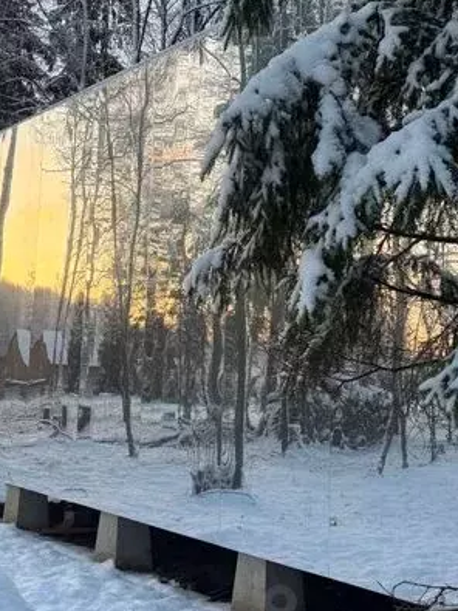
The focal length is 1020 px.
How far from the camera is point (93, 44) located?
1923cm

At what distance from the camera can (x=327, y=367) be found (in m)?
3.44

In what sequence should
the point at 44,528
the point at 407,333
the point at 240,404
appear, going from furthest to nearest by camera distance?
the point at 44,528
the point at 240,404
the point at 407,333

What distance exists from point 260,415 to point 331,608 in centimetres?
154

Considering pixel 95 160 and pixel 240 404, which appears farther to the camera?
pixel 95 160

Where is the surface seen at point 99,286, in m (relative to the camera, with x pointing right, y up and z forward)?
(-0.89, 0.13, 7.04)

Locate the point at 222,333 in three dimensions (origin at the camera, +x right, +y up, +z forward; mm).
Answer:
(-39, -150, 5609)

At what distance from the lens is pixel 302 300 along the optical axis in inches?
109

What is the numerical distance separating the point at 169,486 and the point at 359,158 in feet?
12.4

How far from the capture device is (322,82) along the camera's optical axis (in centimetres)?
295

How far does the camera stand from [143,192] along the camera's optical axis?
6533 mm

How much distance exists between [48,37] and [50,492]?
14.2 metres

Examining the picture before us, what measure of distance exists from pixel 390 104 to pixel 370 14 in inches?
12.2

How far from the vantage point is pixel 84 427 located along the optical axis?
7.17 metres

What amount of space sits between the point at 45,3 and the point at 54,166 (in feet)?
44.0

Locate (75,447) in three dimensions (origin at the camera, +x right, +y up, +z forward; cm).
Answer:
(-110, -101, 735)

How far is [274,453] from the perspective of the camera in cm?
525

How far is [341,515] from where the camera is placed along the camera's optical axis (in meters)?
4.97

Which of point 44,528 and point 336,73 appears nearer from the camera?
point 336,73

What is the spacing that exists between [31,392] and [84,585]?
1.84 meters

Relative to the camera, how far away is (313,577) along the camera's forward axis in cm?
627

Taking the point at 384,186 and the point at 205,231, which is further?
the point at 205,231

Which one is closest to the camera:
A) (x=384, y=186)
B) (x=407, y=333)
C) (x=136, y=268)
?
(x=384, y=186)
